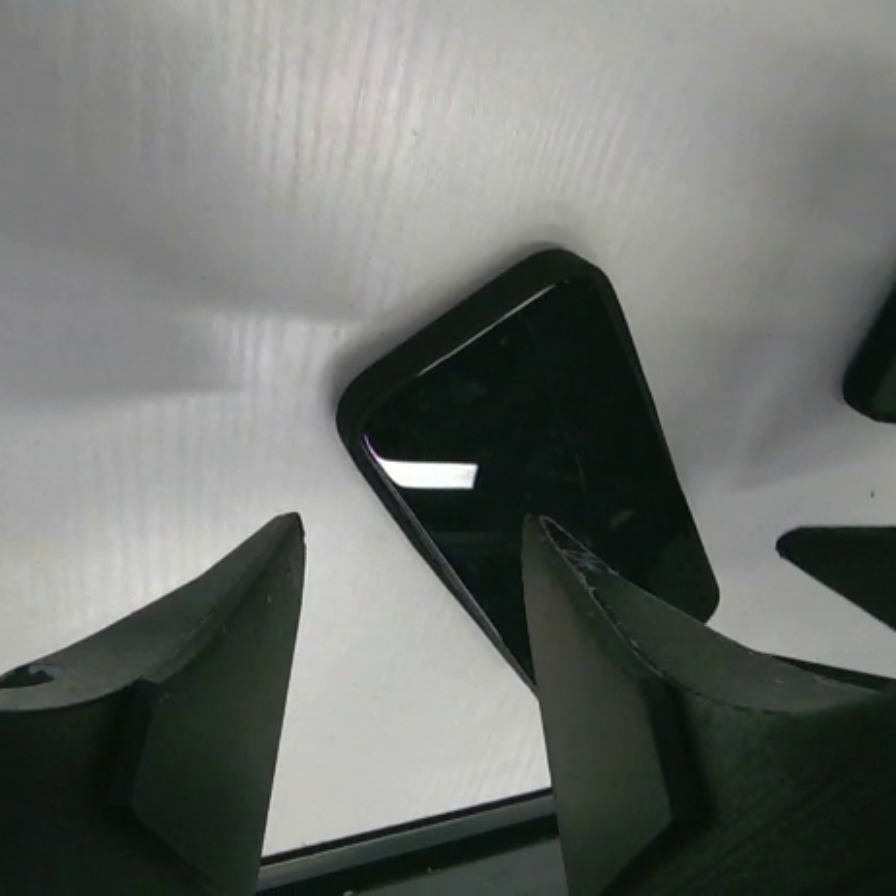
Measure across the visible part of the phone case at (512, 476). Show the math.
Physical span ≈ 7.9 cm
Edge pixels: (396, 520), (658, 422)
Span in the image = √((658 - 396)² + (520 - 422)²) = 280 px
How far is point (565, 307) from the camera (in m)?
0.182
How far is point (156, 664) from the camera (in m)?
0.077
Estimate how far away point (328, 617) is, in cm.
22.1
